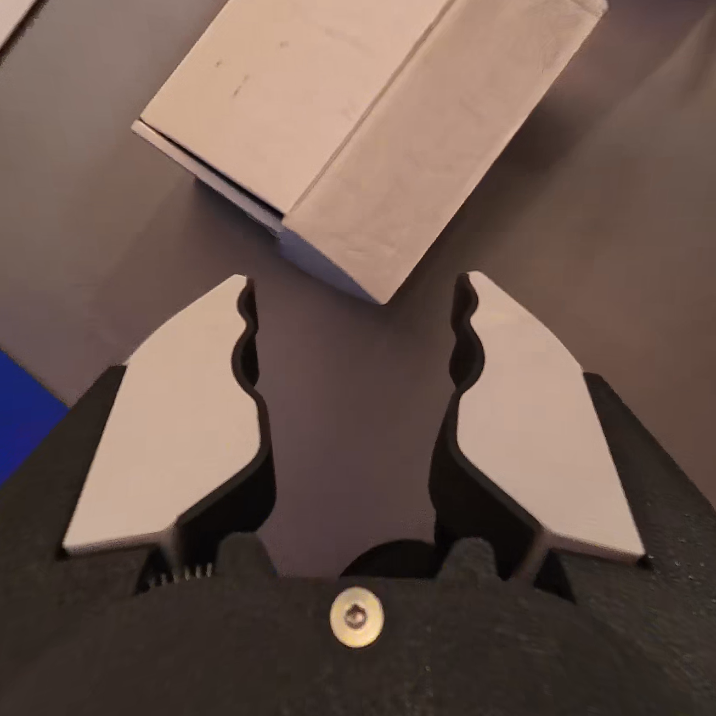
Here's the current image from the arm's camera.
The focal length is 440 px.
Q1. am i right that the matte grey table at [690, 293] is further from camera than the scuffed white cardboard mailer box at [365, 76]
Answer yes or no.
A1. yes

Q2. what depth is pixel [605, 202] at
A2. In this image, the depth of pixel [605, 202] is roughly 208 mm.

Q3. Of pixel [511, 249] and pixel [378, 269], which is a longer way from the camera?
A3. Seen from the camera, of pixel [511, 249] and pixel [378, 269] the further one is pixel [511, 249].

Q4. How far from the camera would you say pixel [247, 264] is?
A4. The camera is separated from pixel [247, 264] by 237 mm.

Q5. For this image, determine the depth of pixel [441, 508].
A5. Judging by eye, pixel [441, 508] is 80 mm from the camera.

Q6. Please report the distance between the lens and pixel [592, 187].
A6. Pixel [592, 187] has a depth from the camera of 209 mm.

